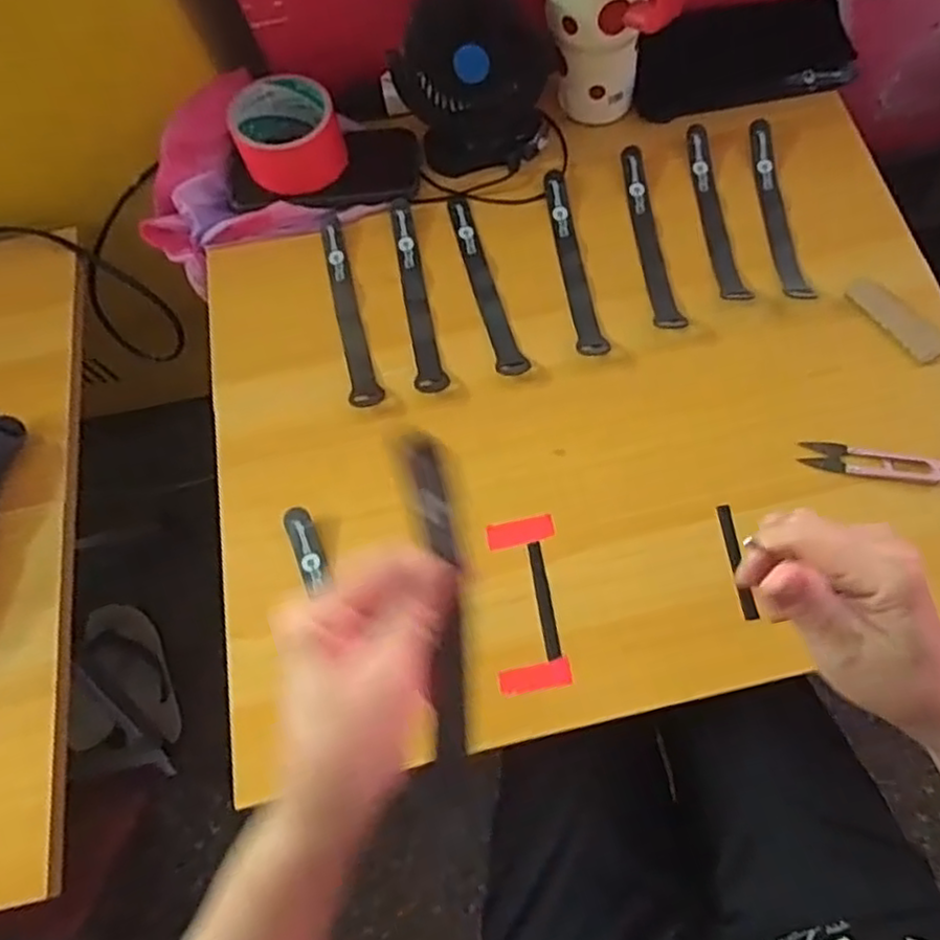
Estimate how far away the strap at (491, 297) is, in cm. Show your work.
Opposite edges: (448, 200), (517, 376)
True size ≈ 15.9 cm
Size in the image = √((517 - 448)² + (376 - 200)²) = 189 px
Focal length ≈ 700 px
Depth = focal length · true size / size in the image = 700 · 15.9 / 189 = 58.9 cm
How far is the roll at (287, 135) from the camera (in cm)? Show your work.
Opposite edges: (287, 73), (287, 197)
True size ≈ 10.6 cm
Size in the image = 197 - 73 = 124 px
Depth = focal length · true size / size in the image = 700 · 10.6 / 124 = 59.8 cm
